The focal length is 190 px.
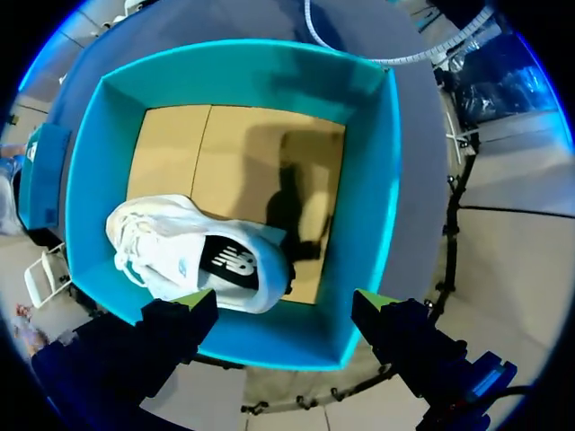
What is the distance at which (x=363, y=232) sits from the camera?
0.165m

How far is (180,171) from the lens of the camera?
0.254m

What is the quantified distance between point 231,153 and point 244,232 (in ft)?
0.432

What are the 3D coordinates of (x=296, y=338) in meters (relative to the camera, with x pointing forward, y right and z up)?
(0.180, 0.012, -0.130)

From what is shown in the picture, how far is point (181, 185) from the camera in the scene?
0.255m

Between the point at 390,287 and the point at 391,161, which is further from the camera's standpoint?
the point at 390,287

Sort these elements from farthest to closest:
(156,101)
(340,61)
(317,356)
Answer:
1. (156,101)
2. (317,356)
3. (340,61)

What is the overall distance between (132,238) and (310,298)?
258 millimetres

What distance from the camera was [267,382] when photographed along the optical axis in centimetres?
104.6

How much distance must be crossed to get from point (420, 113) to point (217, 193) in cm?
39.9

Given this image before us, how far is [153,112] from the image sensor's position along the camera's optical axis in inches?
9.57

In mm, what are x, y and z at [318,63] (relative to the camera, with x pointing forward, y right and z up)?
(136, 32, 152)

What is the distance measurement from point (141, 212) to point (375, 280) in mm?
274

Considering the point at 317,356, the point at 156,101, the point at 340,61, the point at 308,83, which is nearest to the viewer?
the point at 340,61

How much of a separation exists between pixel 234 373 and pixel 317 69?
4.915 feet

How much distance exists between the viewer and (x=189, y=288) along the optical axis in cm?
16.4

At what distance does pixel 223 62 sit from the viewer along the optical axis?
5.66 inches

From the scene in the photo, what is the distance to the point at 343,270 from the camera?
193mm

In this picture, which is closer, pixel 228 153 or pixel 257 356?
pixel 257 356

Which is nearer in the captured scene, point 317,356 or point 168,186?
point 317,356

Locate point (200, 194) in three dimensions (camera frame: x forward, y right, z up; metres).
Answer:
(0.257, -0.125, 0.037)

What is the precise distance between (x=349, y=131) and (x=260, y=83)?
0.138 metres

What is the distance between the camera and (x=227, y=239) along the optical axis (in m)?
0.230
